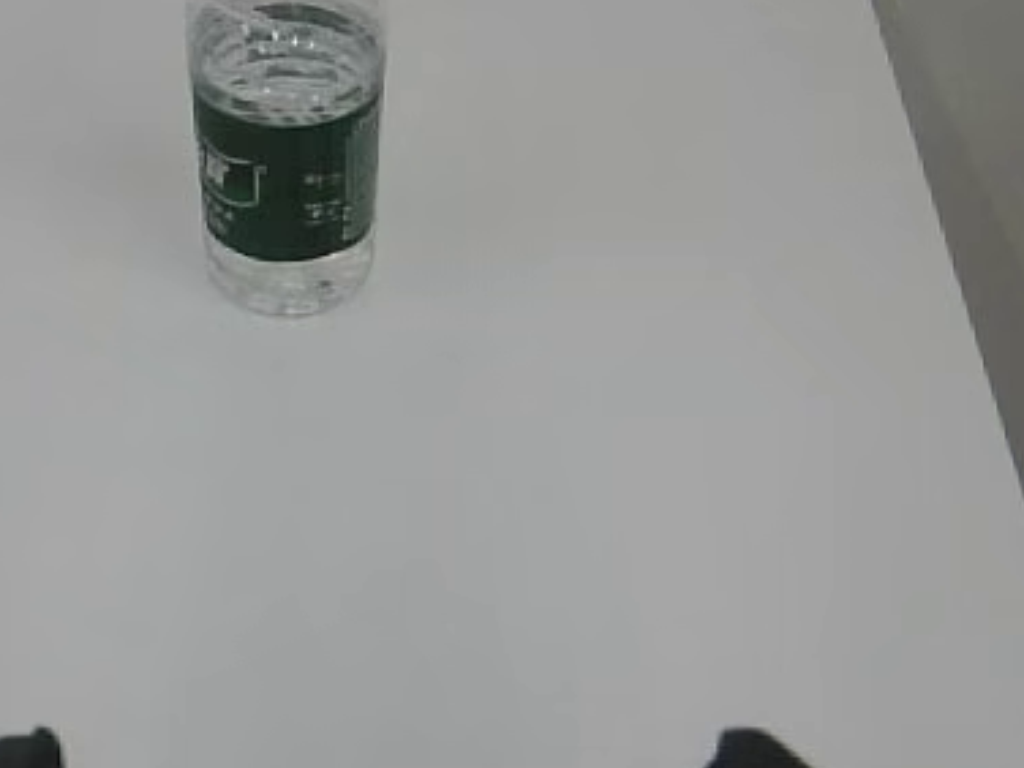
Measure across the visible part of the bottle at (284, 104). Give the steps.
Actual span ≈ 5.8 cm
Edge pixels: (192, 104), (382, 104)
Span in the image = 382 - 192 = 190 px
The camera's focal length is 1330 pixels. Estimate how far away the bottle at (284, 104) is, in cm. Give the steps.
Depth = focal length × actual span / span in the image = 1330 × 5.8 / 190 = 40.6 cm
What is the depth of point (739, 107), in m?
0.551
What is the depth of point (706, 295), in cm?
48.3
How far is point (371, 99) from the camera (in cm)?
40.6
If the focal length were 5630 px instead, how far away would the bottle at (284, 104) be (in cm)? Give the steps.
Depth = focal length × actual span / span in the image = 5630 × 5.8 / 190 = 171.9 cm
